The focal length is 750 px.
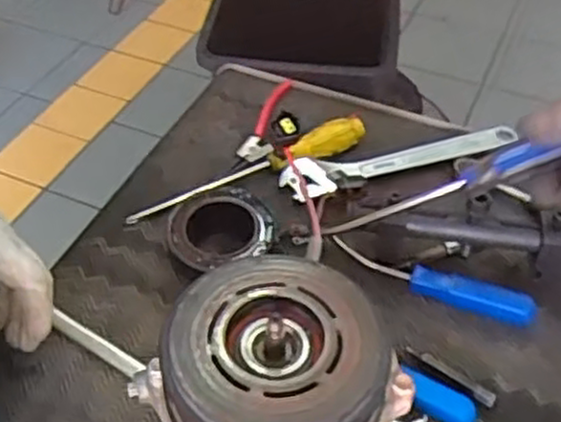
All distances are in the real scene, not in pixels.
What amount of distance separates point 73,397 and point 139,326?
7.5 cm

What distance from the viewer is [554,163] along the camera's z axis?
1.717 ft

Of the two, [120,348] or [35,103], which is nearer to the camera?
[120,348]

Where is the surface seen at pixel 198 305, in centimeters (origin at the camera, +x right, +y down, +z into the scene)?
(-4.2, 4.8, 38.6)

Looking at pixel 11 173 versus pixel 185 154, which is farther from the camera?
pixel 11 173

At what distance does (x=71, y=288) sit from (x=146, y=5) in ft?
6.281

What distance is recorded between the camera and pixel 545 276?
2.103ft

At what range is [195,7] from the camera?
2458 mm

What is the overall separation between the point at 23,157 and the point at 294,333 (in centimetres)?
168.4

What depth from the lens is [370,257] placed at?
0.666 meters

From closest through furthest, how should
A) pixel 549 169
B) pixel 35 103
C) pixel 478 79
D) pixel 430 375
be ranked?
pixel 549 169
pixel 430 375
pixel 35 103
pixel 478 79

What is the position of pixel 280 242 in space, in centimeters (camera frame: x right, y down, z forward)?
(0.0, 2.8, 68.3)

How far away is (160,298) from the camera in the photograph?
2.087ft

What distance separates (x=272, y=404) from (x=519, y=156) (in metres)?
0.273

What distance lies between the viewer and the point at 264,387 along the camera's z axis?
35.6 centimetres

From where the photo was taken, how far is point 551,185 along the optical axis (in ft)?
1.737

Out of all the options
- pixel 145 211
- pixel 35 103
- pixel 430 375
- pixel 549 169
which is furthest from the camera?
pixel 35 103

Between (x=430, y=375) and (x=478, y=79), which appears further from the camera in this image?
(x=478, y=79)

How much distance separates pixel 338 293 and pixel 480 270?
0.998ft

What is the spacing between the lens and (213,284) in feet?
1.294

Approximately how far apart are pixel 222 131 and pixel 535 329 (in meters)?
0.356

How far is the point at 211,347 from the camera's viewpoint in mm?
371

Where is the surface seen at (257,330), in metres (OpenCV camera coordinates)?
(-0.012, 0.060, 0.386)
